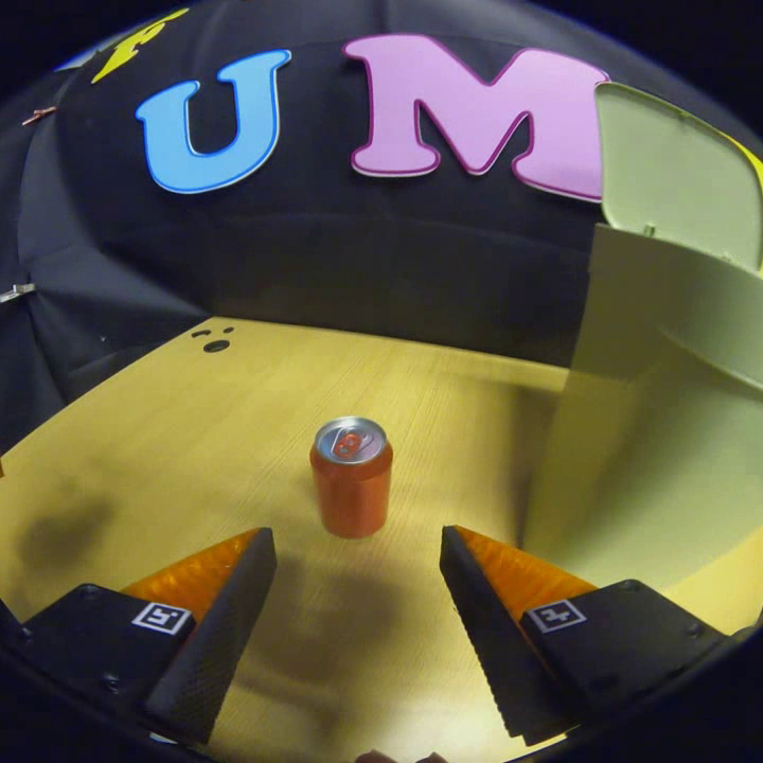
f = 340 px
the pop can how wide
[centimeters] Roughly 5.4 cm
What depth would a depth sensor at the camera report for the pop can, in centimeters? Roughly 22.8 cm
